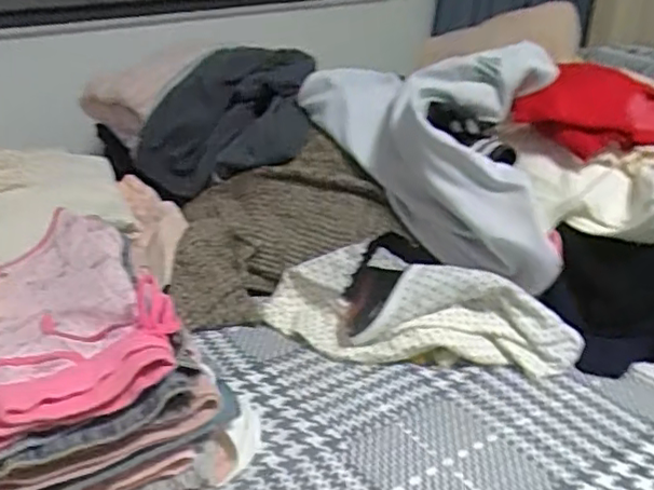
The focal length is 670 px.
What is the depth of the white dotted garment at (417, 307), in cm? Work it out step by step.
Opposite edges: (262, 315), (583, 340)
True span ≈ 38.8 cm
Apparent span = sqrt((583 - 262)^2 + (340 - 315)^2) = 322 px
Distance from the camera = focal length * true span / apparent span = 670 * 38.8 / 322 = 80.7 cm
